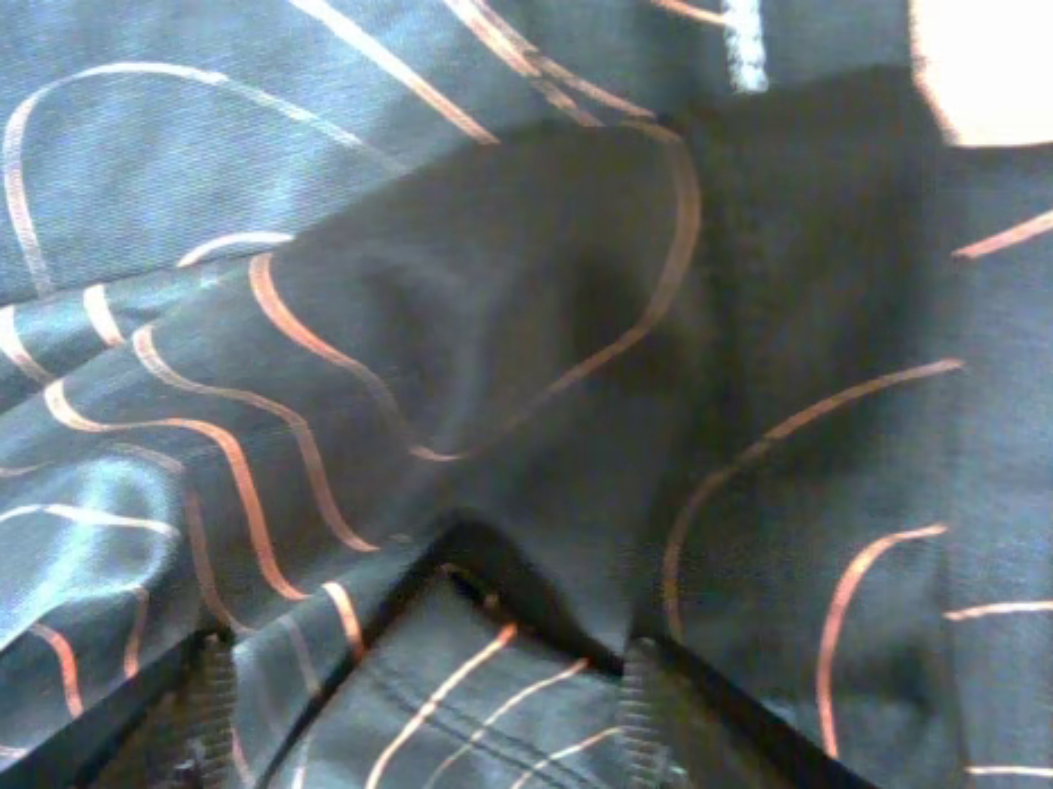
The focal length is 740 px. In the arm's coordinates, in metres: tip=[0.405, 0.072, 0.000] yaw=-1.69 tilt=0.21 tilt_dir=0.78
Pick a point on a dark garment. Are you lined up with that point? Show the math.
Dark garment: pixel (507, 500)
Where the gripper would land: (431, 652)
Error right in the image: about 0.009 m
Error up in the image: about 0.023 m
Image right, in the arm's axes = (cos(yaw), sin(yaw)) = (cos(-1.69), sin(-1.69)) = (-0.119, -0.993)
Image up, in the arm's axes = (-sin(yaw), cos(yaw)) = (0.993, -0.119)
Move = error right * image right + error up * image up = 0.009 * (-0.119, -0.993) + 0.023 * (0.993, -0.119) = (0.022, -0.012) m
New position = tip + move = (0.405, 0.072) + (0.022, -0.012) = (0.427, 0.060) m
Distance to move = sqrt(0.022^2 + (-0.012)^2) = 0.025 m
Lined up (within 0.02 m)? 0.025 >= 0.02, so no
